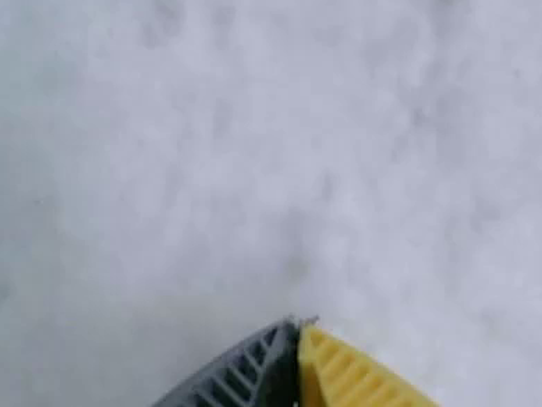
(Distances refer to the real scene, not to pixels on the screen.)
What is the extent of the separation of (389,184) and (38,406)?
0.294 ft

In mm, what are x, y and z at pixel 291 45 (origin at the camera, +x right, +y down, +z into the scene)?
(5, -35, 140)

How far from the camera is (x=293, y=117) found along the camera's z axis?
138 mm

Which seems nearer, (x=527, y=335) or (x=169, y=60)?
(x=527, y=335)

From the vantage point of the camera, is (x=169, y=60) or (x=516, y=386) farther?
(x=169, y=60)

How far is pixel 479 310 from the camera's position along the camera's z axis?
0.126 m

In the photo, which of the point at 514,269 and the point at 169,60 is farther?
the point at 169,60

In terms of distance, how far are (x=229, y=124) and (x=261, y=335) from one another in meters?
0.048

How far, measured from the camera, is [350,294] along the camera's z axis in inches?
5.16

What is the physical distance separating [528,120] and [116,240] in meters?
0.092

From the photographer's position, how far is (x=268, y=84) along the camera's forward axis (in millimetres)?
140

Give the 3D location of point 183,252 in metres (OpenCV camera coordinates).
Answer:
(-0.019, 0.011, 0.139)

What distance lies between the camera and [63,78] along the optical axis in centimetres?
15.0

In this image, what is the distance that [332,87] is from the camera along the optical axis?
5.41 inches

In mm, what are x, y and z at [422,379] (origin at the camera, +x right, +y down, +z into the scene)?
(31, 36, 126)

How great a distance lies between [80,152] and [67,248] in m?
0.022

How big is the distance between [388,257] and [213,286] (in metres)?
0.038

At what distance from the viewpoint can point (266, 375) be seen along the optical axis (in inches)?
4.21

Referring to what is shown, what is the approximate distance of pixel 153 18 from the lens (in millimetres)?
148

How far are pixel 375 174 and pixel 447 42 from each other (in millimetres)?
32

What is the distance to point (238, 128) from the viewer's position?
0.140m
